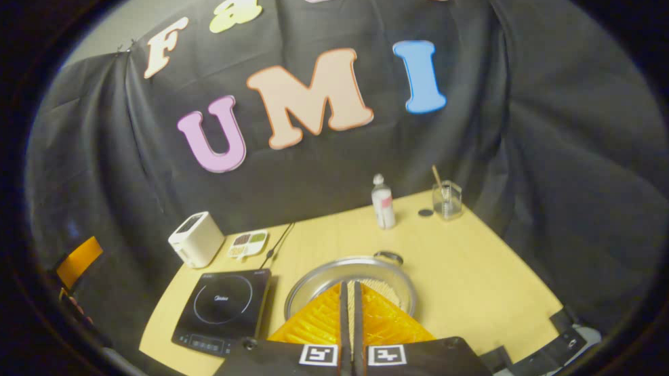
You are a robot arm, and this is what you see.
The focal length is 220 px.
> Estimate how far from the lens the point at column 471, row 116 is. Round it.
The depth is 0.71 m.
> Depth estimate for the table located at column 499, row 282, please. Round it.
The table located at column 499, row 282 sits about 0.34 m away.
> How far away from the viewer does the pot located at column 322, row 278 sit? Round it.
Its depth is about 0.49 m.
